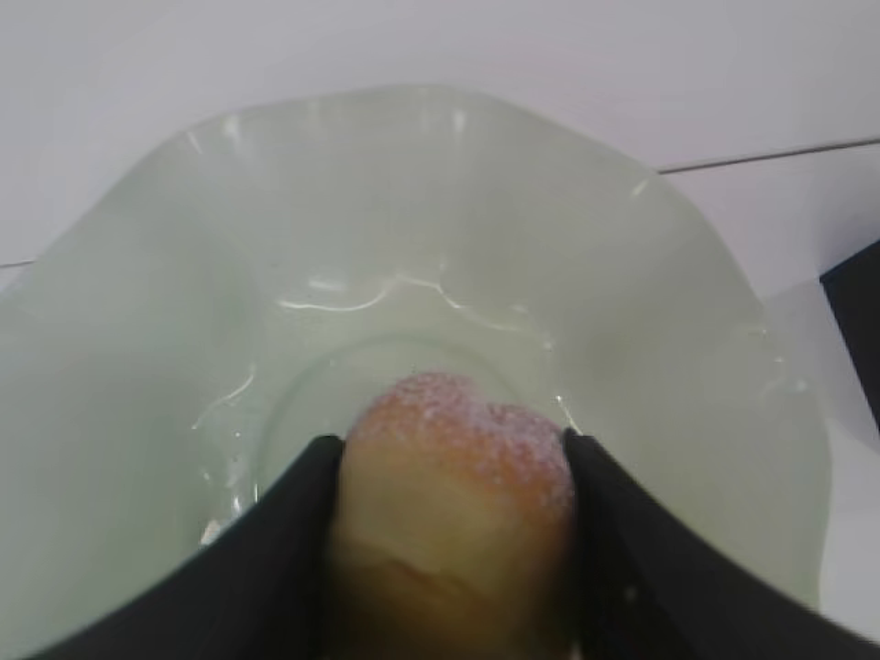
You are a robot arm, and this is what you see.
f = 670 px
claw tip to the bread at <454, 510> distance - 29mm
